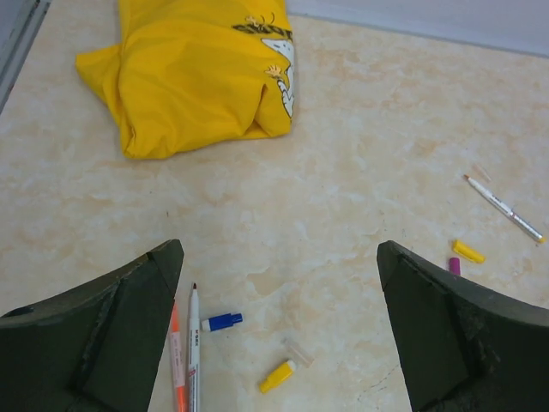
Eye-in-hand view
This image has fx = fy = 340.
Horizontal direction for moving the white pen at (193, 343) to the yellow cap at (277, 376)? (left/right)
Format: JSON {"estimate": "right"}
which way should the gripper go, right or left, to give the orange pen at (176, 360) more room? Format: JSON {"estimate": "right"}
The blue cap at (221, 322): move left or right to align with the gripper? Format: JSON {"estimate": "right"}
